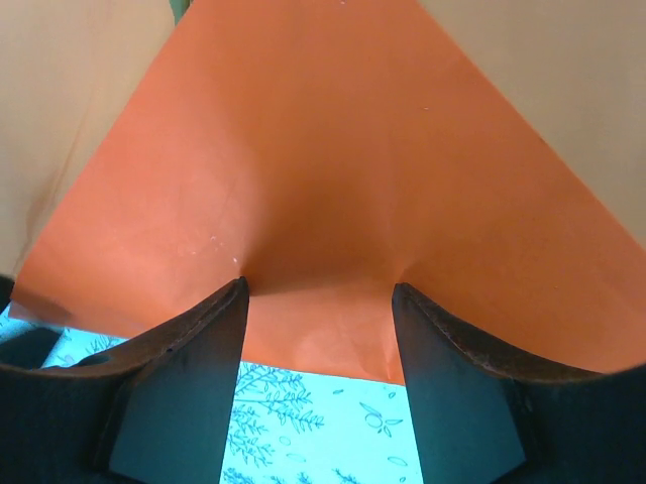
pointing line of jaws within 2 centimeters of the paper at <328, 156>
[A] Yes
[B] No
B

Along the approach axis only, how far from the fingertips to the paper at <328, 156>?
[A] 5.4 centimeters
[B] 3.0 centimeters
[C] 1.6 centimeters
B

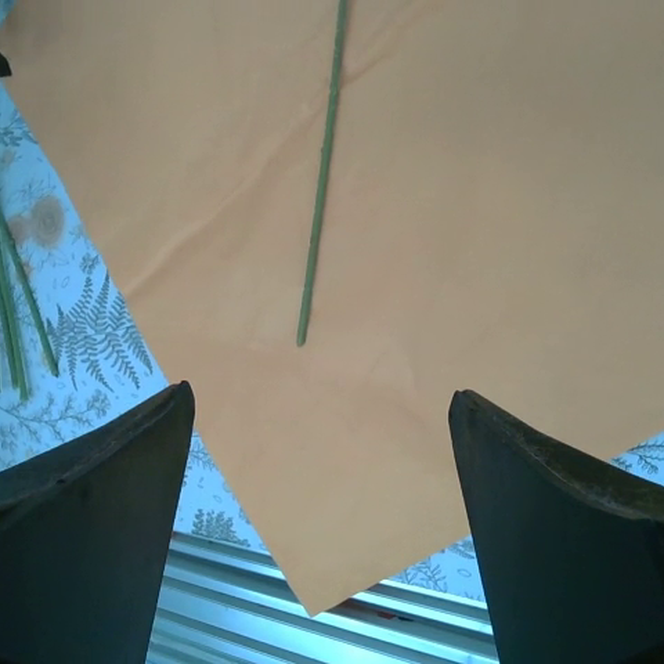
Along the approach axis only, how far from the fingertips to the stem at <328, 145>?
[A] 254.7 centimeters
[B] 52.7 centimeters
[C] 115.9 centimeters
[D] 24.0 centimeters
D

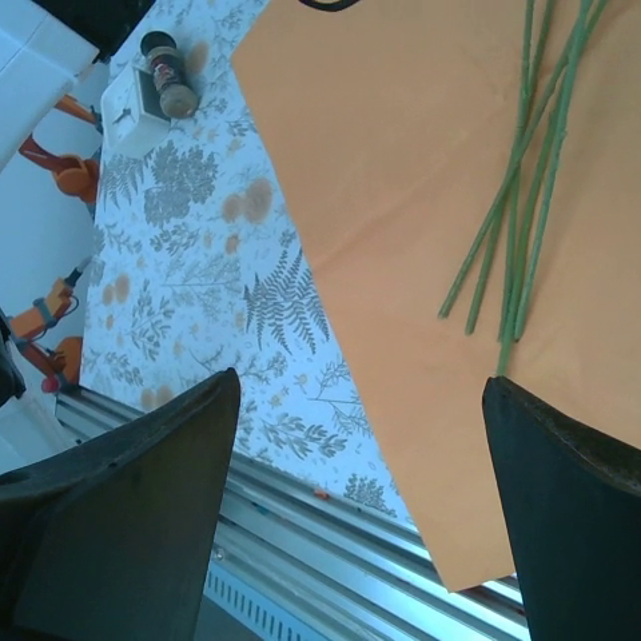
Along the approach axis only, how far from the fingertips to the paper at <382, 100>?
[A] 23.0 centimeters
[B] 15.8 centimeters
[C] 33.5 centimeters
C

